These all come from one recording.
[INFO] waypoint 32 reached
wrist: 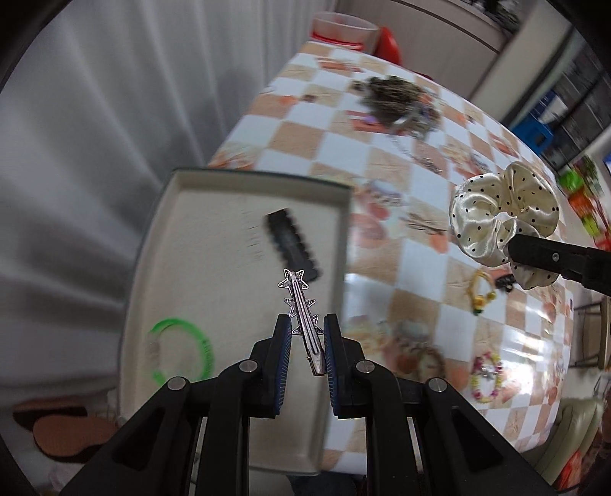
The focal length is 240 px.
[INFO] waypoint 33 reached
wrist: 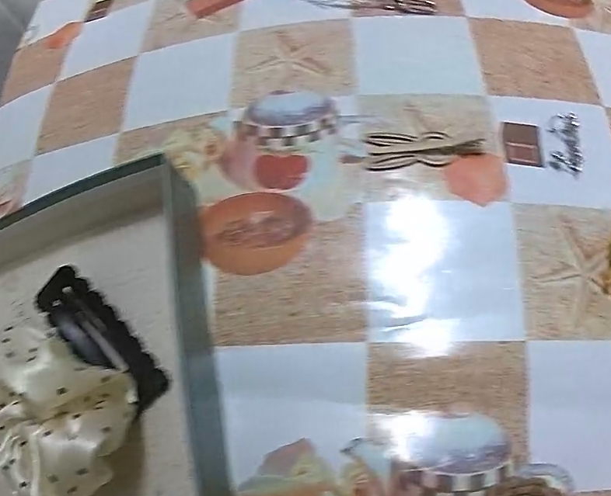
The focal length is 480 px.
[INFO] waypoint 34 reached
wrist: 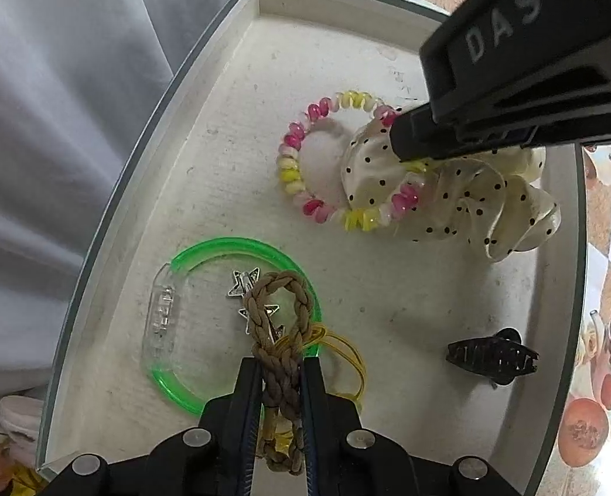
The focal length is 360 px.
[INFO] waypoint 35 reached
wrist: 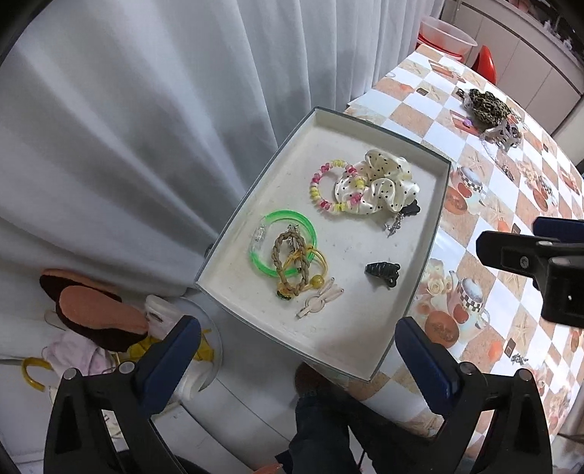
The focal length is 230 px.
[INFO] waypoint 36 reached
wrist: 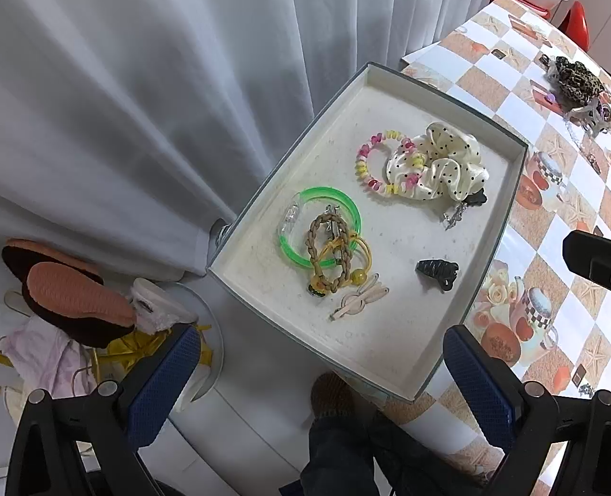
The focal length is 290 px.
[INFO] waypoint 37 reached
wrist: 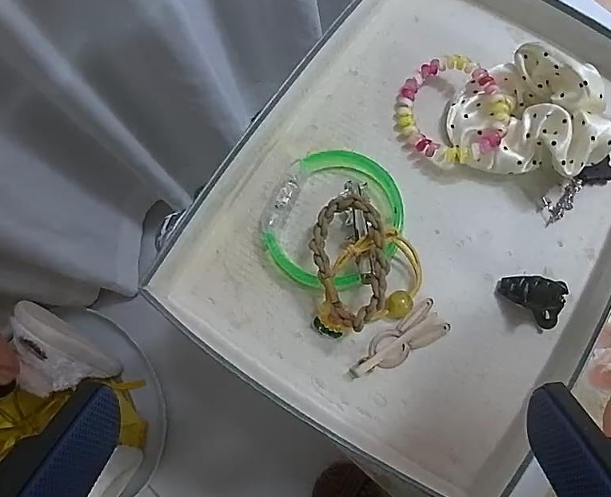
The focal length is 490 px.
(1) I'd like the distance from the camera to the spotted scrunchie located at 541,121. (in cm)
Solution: 23.7
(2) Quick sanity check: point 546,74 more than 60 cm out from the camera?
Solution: No.
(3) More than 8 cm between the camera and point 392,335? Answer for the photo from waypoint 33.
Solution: Yes.
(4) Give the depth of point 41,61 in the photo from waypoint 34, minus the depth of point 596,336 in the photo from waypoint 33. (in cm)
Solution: 12.2
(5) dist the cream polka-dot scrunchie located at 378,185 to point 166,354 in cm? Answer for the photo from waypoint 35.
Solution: 24.9
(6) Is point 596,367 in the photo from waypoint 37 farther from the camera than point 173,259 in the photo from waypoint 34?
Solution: Yes.
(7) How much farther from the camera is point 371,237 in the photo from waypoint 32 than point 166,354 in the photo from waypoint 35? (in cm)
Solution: 19.1
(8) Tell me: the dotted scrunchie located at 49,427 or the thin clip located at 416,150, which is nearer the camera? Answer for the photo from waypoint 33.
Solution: dotted scrunchie
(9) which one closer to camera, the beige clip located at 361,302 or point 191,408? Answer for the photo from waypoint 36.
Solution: beige clip located at 361,302
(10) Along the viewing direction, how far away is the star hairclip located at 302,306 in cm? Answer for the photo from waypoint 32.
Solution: 13.0
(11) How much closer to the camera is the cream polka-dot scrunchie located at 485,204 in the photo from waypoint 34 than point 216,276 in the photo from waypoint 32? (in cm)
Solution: 10.3
